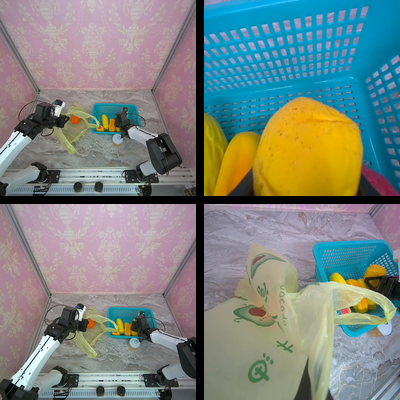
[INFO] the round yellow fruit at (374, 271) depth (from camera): 35.6 cm.
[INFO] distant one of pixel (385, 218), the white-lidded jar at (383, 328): Pixel (385, 218).
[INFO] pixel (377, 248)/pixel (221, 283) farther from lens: Pixel (377, 248).
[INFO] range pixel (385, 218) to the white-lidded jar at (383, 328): 66.6 cm.
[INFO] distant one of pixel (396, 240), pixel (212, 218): Pixel (396, 240).
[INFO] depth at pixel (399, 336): 41.8 cm.
